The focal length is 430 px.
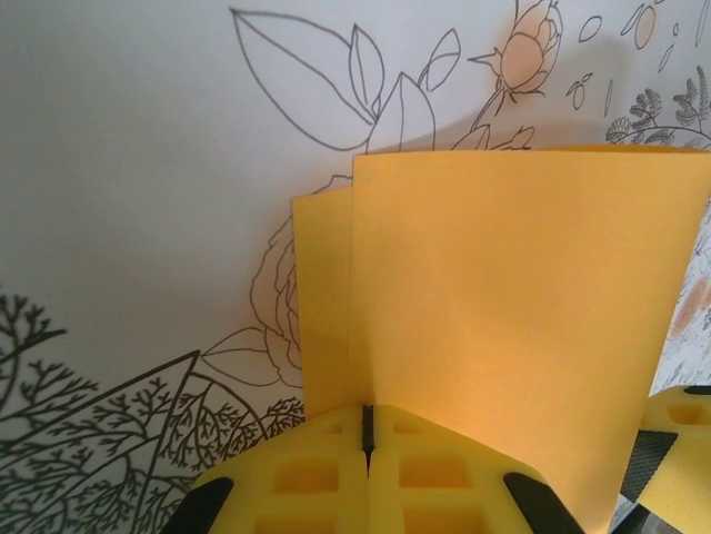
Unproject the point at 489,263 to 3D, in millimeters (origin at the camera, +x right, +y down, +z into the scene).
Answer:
(26, -1, 86)

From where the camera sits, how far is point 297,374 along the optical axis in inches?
3.09

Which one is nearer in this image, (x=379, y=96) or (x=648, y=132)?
(x=379, y=96)

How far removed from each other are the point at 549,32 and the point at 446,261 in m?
0.050

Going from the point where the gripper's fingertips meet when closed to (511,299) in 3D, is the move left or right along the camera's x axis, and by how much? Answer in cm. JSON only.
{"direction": "right", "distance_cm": 3.0}

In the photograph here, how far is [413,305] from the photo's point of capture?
0.275 ft

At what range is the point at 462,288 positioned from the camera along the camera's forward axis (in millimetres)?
86

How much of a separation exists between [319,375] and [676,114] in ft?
0.459

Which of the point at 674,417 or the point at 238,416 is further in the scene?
the point at 674,417

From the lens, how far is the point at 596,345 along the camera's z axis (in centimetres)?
10.3

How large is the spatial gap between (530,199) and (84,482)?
0.088 m

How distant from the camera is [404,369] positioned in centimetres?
8.9

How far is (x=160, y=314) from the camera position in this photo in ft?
0.192

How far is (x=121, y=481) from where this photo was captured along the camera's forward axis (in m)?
0.065

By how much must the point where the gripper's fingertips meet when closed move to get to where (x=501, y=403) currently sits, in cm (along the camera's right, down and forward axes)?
(3.2, -0.2, 0.8)

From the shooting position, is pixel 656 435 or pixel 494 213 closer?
pixel 494 213

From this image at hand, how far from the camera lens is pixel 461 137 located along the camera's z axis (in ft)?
0.267

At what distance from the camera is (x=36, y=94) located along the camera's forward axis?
4.2 centimetres

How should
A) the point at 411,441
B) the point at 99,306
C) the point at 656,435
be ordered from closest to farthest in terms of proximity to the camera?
the point at 99,306 < the point at 411,441 < the point at 656,435

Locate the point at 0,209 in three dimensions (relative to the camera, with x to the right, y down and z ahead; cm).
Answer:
(-3.7, -0.6, 4.4)

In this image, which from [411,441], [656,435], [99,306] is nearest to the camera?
[99,306]

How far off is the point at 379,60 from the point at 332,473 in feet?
0.210

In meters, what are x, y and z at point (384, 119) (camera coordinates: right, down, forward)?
(0.004, -0.024, 0.069)

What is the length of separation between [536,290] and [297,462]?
59 mm

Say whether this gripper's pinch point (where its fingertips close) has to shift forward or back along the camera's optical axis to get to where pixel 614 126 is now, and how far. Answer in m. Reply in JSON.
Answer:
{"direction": "forward", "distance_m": 0.022}

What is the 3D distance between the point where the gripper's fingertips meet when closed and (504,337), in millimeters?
36
